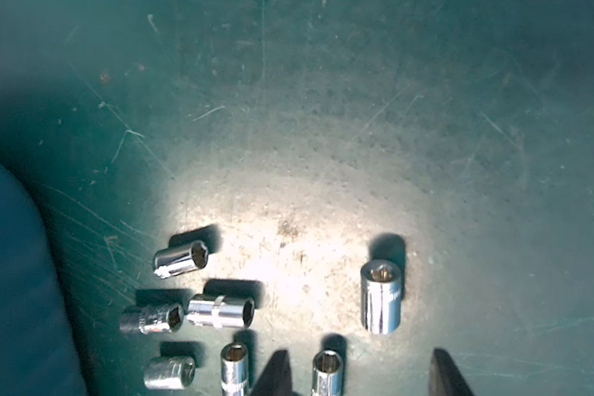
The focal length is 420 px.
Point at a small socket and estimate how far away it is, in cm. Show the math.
Pixel: (180, 260)
Edge pixels: (154, 266), (209, 251)
Apparent size = sqrt((209 - 154)**2 + (266 - 251)**2) = 57 px
Real size ~ 2.3 cm
Depth = focal length * real size / apparent size = 420 * 2.3 / 57 = 16.9 cm
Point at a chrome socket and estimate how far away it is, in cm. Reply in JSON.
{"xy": [381, 275], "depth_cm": 16.3}
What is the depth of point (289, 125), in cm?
16.2
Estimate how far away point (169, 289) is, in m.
0.194
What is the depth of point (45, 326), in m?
0.188
